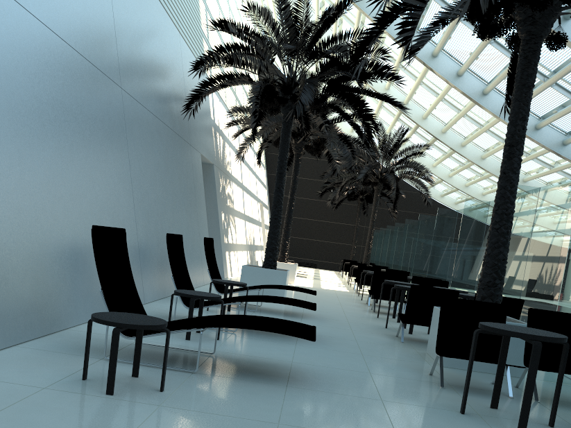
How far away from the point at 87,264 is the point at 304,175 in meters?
31.6

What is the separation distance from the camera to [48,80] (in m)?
6.79

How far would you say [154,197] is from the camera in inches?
419

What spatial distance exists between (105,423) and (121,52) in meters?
7.40

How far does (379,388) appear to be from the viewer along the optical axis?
5.48 meters

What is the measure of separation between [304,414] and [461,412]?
1.51 metres

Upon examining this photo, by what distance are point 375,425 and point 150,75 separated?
883 cm

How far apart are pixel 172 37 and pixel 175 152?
2.73 metres

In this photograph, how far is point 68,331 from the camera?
6.19 m

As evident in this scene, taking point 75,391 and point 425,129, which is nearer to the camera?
point 75,391

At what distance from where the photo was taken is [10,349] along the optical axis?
16.5 ft

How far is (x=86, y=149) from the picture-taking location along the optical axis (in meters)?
7.65

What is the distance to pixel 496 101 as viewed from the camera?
19402 millimetres

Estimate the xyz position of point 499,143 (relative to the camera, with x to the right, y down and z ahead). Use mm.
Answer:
(8081, -2572, 23883)

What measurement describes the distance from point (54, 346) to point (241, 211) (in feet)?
59.1

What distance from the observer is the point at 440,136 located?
25.5 m

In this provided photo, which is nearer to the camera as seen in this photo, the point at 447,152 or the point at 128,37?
the point at 128,37

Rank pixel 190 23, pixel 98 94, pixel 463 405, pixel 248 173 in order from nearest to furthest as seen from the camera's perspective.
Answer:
pixel 463 405
pixel 98 94
pixel 190 23
pixel 248 173

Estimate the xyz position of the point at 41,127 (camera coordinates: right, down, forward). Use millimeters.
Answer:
(-2531, -886, 6448)

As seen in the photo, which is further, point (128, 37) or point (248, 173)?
point (248, 173)

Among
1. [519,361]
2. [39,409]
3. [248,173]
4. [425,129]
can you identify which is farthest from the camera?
[248,173]

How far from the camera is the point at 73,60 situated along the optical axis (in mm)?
7643

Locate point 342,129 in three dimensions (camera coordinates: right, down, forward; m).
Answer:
(3.41, -4.99, 37.96)
